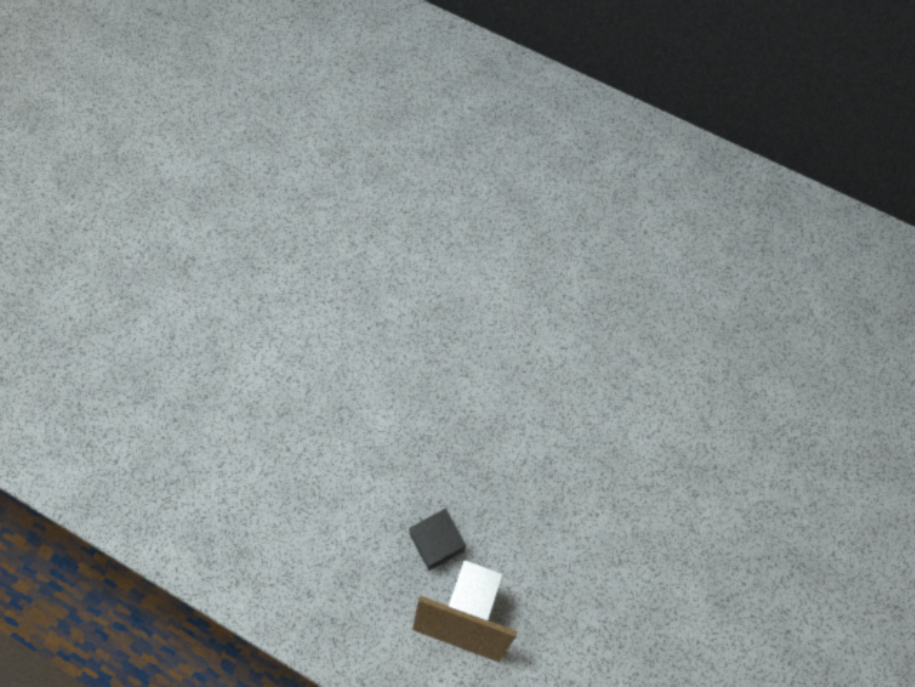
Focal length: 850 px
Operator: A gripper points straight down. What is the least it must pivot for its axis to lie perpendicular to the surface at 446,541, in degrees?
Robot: 0°
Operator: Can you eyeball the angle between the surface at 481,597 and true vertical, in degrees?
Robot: 90°
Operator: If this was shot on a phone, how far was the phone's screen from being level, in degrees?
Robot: 22°
